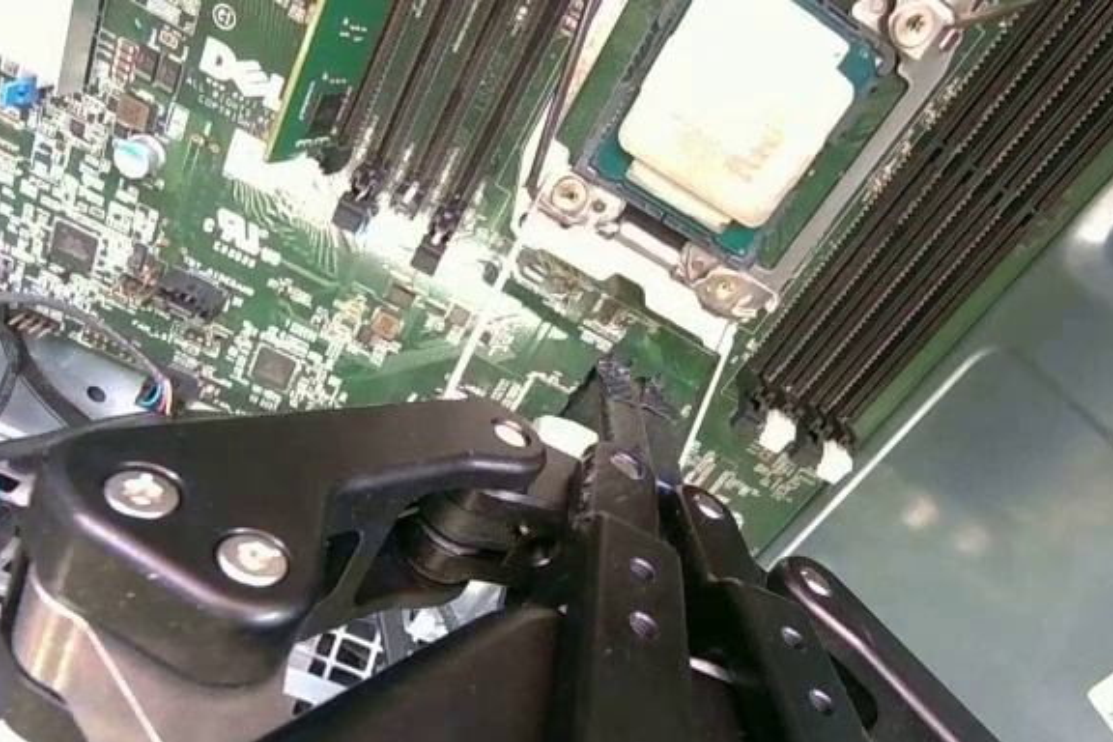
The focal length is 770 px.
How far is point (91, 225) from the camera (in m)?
0.198
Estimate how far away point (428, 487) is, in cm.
9.9
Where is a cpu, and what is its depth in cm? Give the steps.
Location: (742, 116)
Edge pixels: (663, 49), (818, 152)
Size in pixels = sqrt((818 - 663)^2 + (152 - 49)^2) = 186 px
Physical size: about 4.3 cm
Depth = focal length * physical size / size in pixels = 770 * 4.3 / 186 = 17.8 cm
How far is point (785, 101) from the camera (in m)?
0.172
